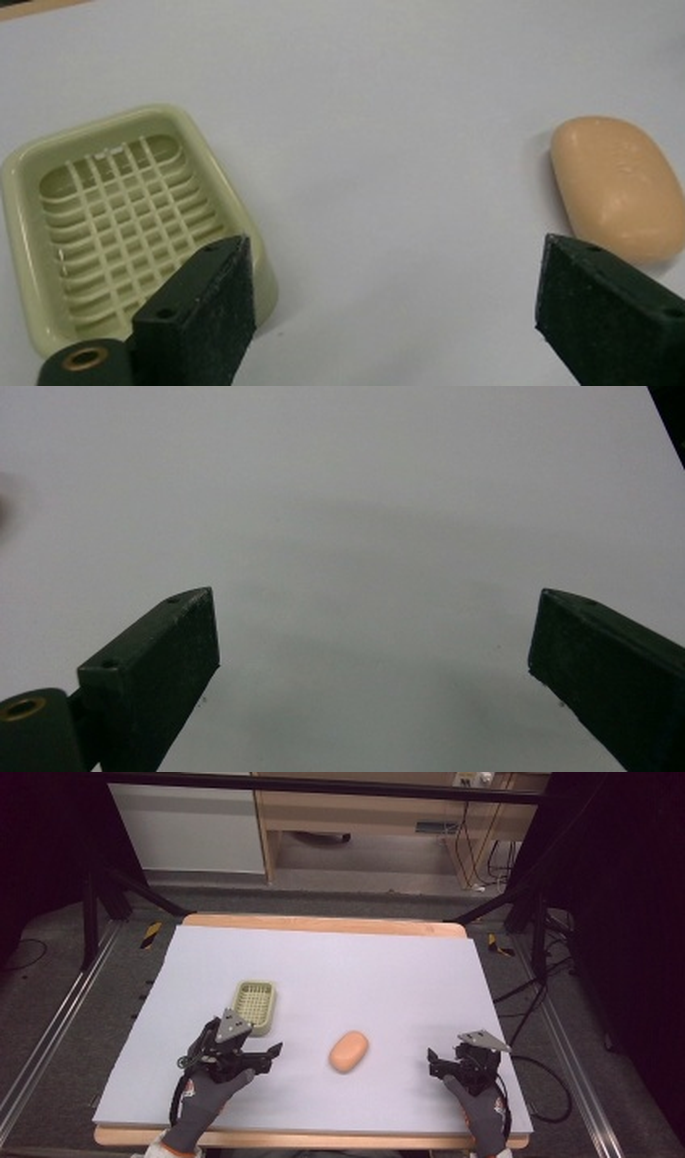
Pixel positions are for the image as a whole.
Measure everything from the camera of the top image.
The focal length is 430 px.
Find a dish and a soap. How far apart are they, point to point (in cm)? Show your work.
Dish: pixel (130, 228), depth ≈ 19.2 cm
Soap: pixel (618, 186), depth ≈ 20.1 cm
Gap across the image ≈ 22.6 cm
Depth gap = 20.1 − 19.2 = 0.9 cm
Distance = √(gap across the image² + depth gap²) = √(22.6² + 0.9²) = 22.6 cm
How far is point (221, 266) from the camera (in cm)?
8.4
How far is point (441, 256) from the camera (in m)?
0.20
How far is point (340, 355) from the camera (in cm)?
17.6
